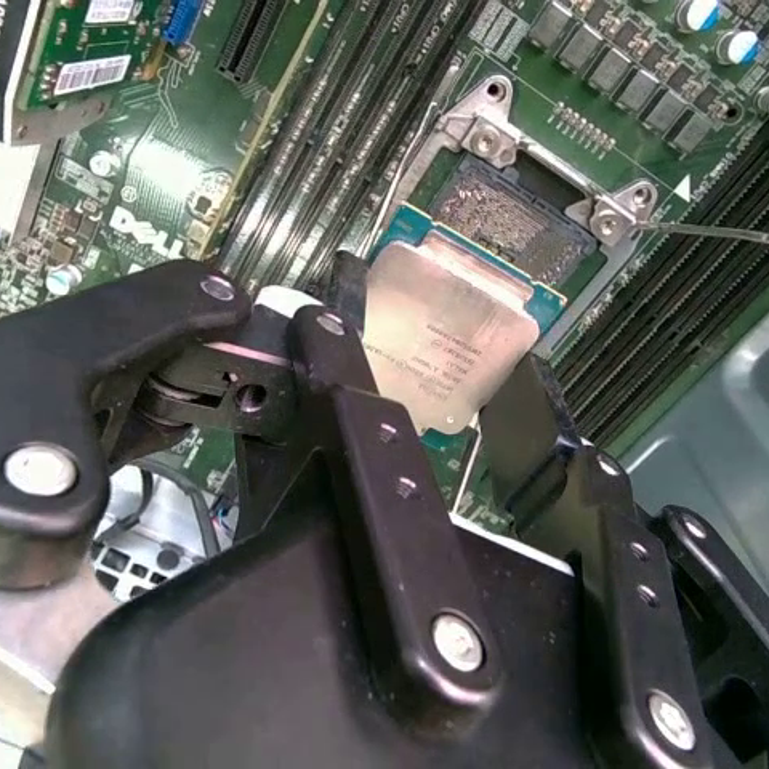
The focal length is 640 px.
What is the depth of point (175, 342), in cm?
9.1
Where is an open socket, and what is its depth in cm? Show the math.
Location: (518, 217)
Endpoints: (443, 181), (577, 266)
Apparent span = √((577 - 443)² + (266 - 181)²) = 159 px
Physical span ≈ 5.2 cm
Depth = focal length × physical span / apparent span = 640 × 5.2 / 159 = 20.9 cm
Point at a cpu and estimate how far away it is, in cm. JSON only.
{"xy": [452, 329], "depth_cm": 14.6}
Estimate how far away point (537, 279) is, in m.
0.21
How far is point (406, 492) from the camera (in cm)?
7.7
